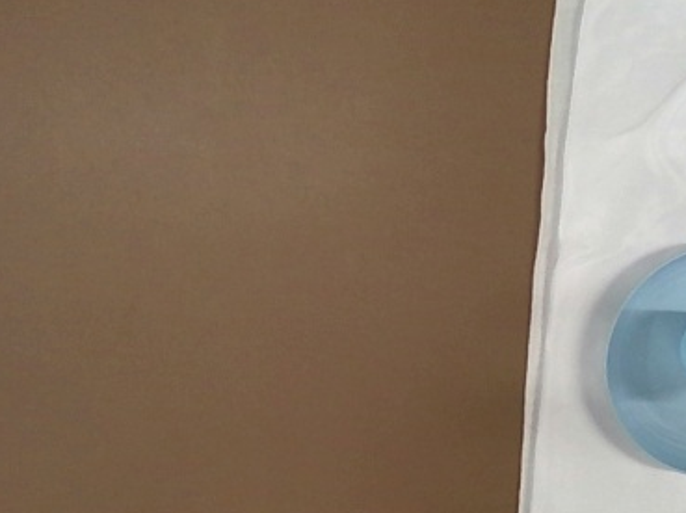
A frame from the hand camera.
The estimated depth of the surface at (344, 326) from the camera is 0.616 metres.
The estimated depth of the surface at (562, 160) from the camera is 0.589 metres.
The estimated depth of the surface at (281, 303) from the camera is 0.620 metres.
